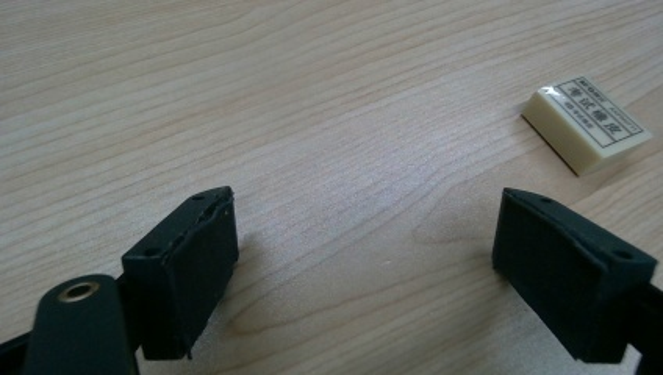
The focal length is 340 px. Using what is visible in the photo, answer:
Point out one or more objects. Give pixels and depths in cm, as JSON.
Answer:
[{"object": "eraser", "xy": [587, 122], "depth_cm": 11.0}]

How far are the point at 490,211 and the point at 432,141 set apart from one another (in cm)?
3.2

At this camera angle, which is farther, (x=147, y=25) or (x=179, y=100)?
(x=147, y=25)

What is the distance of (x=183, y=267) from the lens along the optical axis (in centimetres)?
6.5

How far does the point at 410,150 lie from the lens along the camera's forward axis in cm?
12.1

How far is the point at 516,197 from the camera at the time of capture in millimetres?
80

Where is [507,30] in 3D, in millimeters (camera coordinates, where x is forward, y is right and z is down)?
(152, 79, -71)

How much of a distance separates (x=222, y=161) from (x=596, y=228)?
106mm

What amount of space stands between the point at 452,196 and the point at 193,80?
110 mm

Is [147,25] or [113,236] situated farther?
[147,25]

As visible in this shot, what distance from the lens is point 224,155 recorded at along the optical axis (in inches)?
4.73

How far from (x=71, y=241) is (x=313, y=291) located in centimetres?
7.7

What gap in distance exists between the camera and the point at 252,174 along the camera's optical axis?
0.12 metres

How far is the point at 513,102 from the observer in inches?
5.19

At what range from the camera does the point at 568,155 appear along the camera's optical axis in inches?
4.49

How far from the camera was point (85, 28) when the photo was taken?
0.15m

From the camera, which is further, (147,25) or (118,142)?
(147,25)

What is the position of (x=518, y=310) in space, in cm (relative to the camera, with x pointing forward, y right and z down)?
(9.5, 5.3, 3.4)
